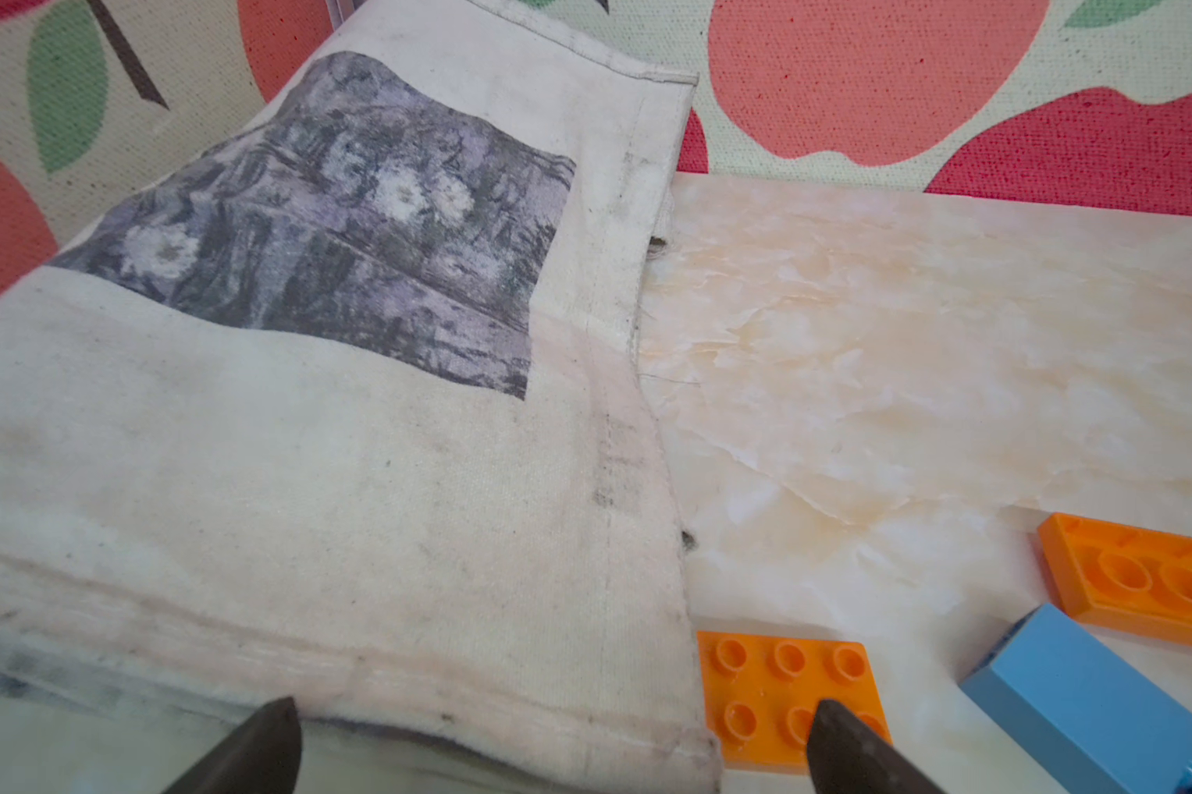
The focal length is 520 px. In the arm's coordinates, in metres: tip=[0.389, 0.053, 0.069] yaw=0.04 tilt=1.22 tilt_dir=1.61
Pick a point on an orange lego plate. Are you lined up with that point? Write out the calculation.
Orange lego plate: pixel (767, 677)
Spot straight below the gripper: (554, 750)
Gap right in the picture ≈ 0.060 m
Gap up in the picture ≈ 0.024 m
Picture right, in the arm's axes = (cos(yaw), sin(yaw)) = (cos(0.04), sin(0.04)) = (0.999, 0.040)
Picture up, in the arm's axes = (-sin(yaw), cos(yaw)) = (-0.040, 0.999)
Move = gap right × picture right + gap up × picture up = 0.060 × (0.999, 0.040) + 0.024 × (-0.040, 0.999) = (0.059, 0.026) m
Goal = tip + move = (0.389, 0.053) + (0.059, 0.026) = (0.448, 0.079) m
Length of the move = √(0.059² + 0.026²) = 0.064 m
Lined up (within 0.02 m)? 0.064 ≥ 0.02, so no
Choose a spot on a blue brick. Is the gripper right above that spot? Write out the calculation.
Blue brick: pixel (1111, 735)
Spot straight below the gripper: (554, 750)
Gap right in the picture ≈ 0.140 m
Gap up in the picture ≈ 0.007 m
Picture right, in the arm's axes = (cos(yaw), sin(yaw)) = (cos(0.04), sin(0.04)) = (0.999, 0.040)
Picture up, in the arm's axes = (-sin(yaw), cos(yaw)) = (-0.040, 0.999)
Move = gap right × picture right + gap up × picture up = 0.140 × (0.999, 0.040) + 0.007 × (-0.040, 0.999) = (0.140, 0.013) m
Goal = tip + move = (0.389, 0.053) + (0.140, 0.013) = (0.529, 0.066) m
Length of the move = √(0.140² + 0.013²) = 0.141 m
Lined up (within 0.02 m)? 0.141 ≥ 0.02, so no
